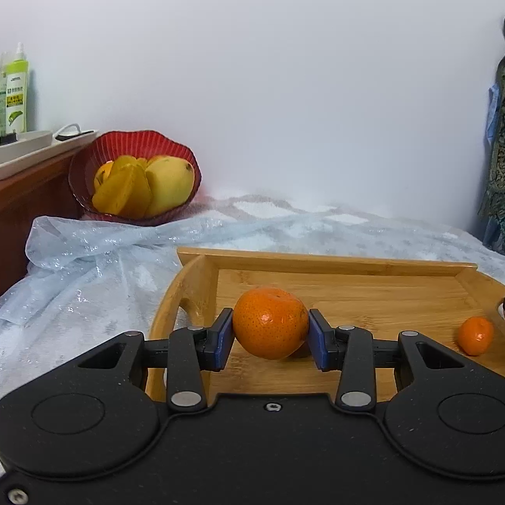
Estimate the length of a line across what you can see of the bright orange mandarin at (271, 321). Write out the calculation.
Actual span: about 3.6 cm
Edges: (271, 287), (271, 360)
Span in pixels = 360 - 287 = 73 px
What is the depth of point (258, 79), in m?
0.50
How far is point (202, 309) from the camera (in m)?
0.22
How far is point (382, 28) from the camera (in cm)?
44.8
